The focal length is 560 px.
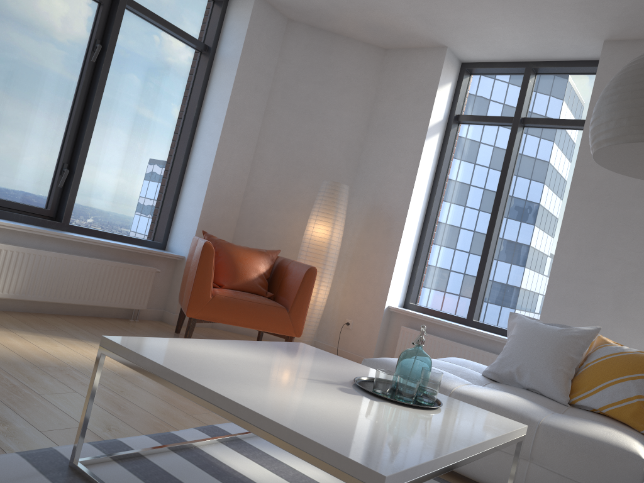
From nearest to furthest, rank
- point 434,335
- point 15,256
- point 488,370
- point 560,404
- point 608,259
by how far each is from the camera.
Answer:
point 560,404, point 488,370, point 15,256, point 608,259, point 434,335

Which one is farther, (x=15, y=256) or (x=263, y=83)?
(x=263, y=83)

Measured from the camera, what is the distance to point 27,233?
12.7 ft

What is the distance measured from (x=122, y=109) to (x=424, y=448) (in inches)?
159

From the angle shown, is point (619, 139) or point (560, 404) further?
point (560, 404)

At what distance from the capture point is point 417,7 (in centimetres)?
446

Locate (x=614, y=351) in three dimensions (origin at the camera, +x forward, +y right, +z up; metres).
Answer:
(2.91, 1.53, -0.58)

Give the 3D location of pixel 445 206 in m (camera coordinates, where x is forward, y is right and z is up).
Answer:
(5.30, 1.17, 0.33)

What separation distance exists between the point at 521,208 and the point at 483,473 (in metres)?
2.93

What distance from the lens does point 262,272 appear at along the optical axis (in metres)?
4.35

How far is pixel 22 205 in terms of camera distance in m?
4.06

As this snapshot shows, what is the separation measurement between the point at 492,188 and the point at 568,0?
170 cm

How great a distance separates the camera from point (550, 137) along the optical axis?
15.9 feet

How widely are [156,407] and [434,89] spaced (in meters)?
3.71

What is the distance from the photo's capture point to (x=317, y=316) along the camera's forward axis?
485 centimetres

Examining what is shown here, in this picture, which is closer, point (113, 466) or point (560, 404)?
point (113, 466)

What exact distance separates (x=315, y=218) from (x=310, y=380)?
3.02m

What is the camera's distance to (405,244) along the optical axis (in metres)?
5.06

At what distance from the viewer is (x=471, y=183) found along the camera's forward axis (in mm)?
5187

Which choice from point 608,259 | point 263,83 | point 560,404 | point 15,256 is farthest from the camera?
point 263,83

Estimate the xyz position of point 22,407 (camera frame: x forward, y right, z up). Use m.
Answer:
(2.22, -1.19, -0.66)

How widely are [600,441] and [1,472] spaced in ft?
7.15

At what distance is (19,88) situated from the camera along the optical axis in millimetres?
3960
